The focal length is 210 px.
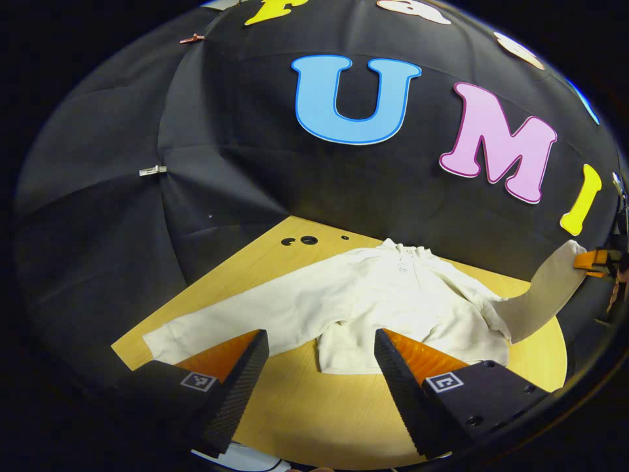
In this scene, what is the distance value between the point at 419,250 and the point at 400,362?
62.0 centimetres

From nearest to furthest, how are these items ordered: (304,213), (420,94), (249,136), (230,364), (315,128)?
(230,364) → (420,94) → (315,128) → (249,136) → (304,213)

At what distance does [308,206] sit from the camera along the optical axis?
715 millimetres

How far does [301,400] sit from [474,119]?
0.74m

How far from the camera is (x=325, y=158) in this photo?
57.0 centimetres

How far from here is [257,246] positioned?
605 millimetres

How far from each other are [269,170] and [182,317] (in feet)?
1.85

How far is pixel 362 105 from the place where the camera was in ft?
1.39

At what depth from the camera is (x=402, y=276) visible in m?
0.53

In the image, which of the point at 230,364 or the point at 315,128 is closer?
the point at 230,364

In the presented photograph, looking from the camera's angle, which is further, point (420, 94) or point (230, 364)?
point (420, 94)

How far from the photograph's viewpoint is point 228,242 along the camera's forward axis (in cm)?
78.3

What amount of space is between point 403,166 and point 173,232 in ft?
2.58

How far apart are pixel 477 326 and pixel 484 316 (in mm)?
54

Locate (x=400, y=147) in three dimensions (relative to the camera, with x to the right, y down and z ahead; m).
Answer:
(0.218, -0.262, 0.463)

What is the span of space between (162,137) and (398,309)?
90.7 centimetres

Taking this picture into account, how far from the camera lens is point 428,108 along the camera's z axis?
368 millimetres

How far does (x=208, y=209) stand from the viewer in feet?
2.34

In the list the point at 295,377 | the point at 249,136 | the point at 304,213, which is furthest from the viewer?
the point at 304,213

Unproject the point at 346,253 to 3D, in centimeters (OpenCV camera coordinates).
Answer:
(9.3, 5.8, 60.7)

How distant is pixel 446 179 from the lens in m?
0.46

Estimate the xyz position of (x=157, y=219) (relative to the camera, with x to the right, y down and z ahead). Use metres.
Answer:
(-0.555, -0.071, 0.587)

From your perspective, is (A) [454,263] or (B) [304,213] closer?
(A) [454,263]
